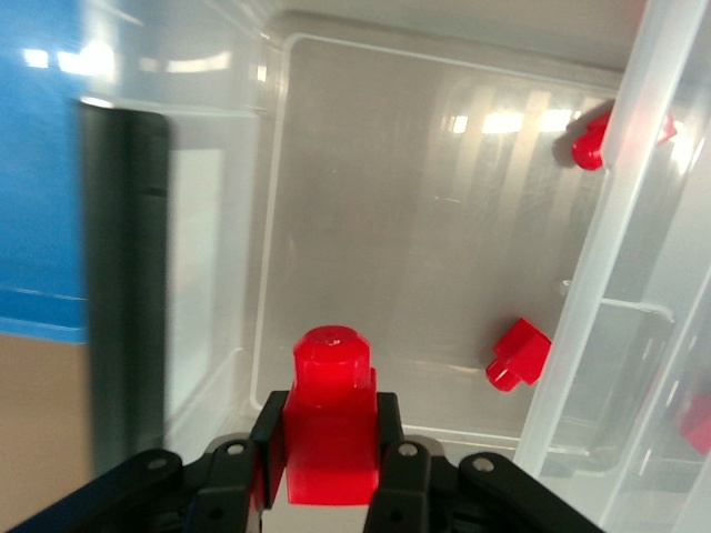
The span of the red block from edge to edge is 1.2 inches.
As for the red block and the dark upright strip, the farther away is the dark upright strip.
The length of the red block is about 2.4 inches.
